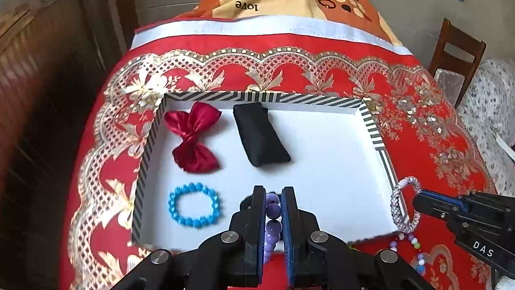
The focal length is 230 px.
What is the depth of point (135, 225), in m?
0.201
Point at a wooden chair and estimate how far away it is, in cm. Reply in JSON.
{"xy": [457, 63], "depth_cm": 80.6}
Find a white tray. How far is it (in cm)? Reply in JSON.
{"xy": [330, 164], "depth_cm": 32.1}
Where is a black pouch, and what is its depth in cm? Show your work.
Pixel: (259, 135)
Edge pixels: (242, 143), (273, 128)
Size in pixels = sqrt((273 - 242)^2 + (143 - 128)^2) = 34 px
Actual size: about 4.7 cm
Distance from the camera = focal length * actual size / size in pixels = 230 * 4.7 / 34 = 31.8 cm
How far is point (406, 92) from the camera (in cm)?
47.2
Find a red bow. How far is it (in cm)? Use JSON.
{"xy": [193, 136], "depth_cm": 29.4}
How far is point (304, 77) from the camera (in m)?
0.423
